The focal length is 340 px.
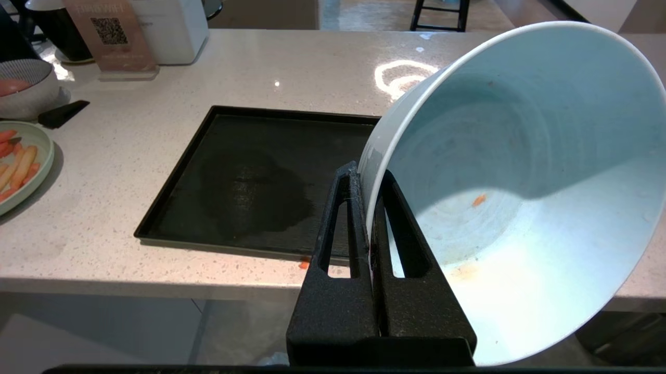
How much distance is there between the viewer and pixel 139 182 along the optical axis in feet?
1.451

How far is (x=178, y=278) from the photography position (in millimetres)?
354

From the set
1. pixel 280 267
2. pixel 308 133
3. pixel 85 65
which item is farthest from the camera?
pixel 85 65

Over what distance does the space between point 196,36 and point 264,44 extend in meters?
0.134

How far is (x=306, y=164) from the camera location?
1.508 ft

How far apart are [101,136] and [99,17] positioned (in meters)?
0.205

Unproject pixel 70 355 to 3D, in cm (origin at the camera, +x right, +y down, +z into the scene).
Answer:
(-42.4, 26.4, 54.3)

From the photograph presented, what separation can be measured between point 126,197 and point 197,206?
0.100 m

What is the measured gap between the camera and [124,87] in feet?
1.942

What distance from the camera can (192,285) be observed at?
0.353m

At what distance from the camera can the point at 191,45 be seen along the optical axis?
2.041 feet

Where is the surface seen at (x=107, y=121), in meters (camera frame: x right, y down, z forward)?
(-0.353, -0.112, 0.527)

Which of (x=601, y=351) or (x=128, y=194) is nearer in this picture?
(x=128, y=194)

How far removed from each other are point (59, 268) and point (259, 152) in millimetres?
261

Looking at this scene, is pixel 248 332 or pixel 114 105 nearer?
pixel 114 105

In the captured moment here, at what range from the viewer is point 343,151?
479 millimetres

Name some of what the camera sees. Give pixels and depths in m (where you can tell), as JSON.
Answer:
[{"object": "pale-blue dish", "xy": [520, 198]}, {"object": "worktop", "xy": [292, 67], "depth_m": 0.648}, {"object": "green plate", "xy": [43, 156], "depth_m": 0.458}, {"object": "tiny orange scrap", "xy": [478, 200]}]

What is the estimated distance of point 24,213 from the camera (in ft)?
1.338
